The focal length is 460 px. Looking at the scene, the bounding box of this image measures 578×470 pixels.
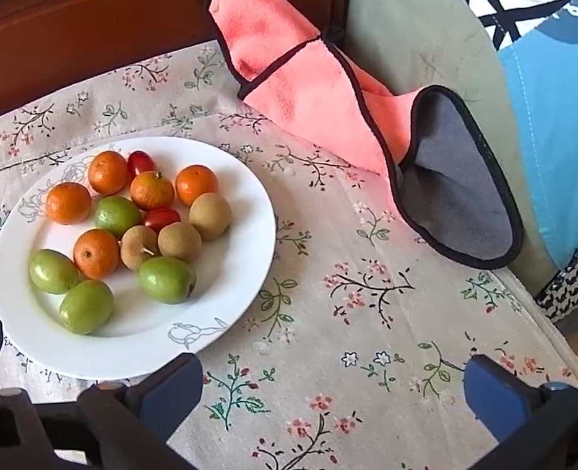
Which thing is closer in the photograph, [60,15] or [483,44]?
[483,44]

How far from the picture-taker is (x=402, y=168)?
13.39 inches

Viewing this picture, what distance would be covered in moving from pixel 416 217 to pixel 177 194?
168 millimetres

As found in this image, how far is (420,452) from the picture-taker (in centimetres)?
21.9

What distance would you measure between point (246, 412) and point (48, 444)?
0.18 meters

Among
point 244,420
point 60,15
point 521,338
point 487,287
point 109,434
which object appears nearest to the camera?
point 109,434

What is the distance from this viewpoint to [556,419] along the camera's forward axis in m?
0.07

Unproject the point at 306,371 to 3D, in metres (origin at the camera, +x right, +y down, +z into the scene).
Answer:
(0.009, 0.077, 0.251)

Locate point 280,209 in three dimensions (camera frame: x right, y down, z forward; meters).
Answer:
(-0.006, -0.018, 0.329)

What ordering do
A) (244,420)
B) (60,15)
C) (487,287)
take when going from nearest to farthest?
(244,420) → (487,287) → (60,15)

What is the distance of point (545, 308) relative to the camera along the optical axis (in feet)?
1.15

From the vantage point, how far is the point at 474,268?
0.30 metres

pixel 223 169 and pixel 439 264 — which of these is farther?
pixel 223 169

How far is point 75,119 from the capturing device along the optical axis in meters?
0.37

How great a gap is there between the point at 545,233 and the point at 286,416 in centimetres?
19.9

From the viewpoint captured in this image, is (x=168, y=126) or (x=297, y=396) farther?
(x=168, y=126)

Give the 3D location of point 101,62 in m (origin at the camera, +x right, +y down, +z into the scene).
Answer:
(-0.174, -0.156, 0.375)

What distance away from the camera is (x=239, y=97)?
1.294 feet

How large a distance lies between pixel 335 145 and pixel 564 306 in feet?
0.88

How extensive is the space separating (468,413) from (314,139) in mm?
241

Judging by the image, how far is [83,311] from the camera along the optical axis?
0.24 metres

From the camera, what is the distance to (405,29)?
352 mm

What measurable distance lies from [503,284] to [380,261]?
8.7cm
